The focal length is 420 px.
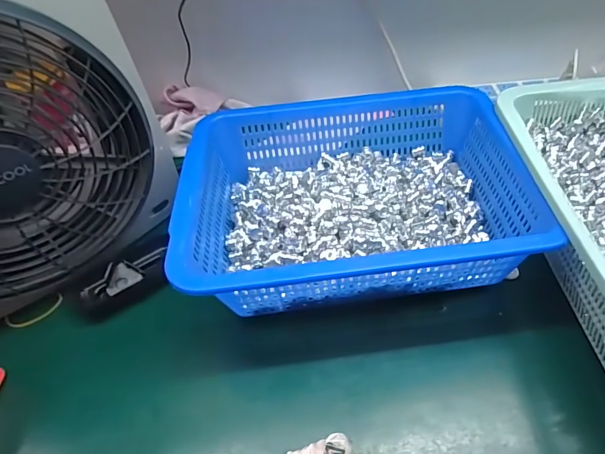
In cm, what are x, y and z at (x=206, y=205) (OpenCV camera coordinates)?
(-9.5, -2.1, 44.0)

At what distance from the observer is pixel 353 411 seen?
352mm

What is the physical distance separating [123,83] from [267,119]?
15.9 cm

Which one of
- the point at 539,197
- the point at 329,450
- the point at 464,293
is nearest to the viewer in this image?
the point at 329,450

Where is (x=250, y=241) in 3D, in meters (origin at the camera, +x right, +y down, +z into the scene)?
(-0.053, 0.015, 0.451)

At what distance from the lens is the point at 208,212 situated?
44.1cm

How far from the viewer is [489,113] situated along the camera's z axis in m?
0.46

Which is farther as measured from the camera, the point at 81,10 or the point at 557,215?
the point at 81,10

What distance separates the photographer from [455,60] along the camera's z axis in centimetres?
71.1

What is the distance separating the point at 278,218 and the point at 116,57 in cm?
21.4

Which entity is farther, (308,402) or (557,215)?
(308,402)

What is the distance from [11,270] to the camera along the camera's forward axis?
0.43 metres

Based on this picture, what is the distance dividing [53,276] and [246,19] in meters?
0.42

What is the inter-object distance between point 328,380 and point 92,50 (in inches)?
14.50

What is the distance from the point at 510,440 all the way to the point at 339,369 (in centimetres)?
15.3

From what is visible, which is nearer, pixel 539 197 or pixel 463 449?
pixel 463 449

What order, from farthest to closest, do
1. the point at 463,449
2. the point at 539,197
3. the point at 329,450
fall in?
the point at 539,197 → the point at 463,449 → the point at 329,450

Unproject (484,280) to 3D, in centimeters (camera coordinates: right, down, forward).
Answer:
(18.4, 5.3, 39.9)

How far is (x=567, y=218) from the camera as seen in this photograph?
0.32 m

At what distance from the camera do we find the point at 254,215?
467 mm

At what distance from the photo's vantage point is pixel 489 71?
2.276 feet

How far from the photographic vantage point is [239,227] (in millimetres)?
463

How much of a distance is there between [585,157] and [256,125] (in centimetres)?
38.8
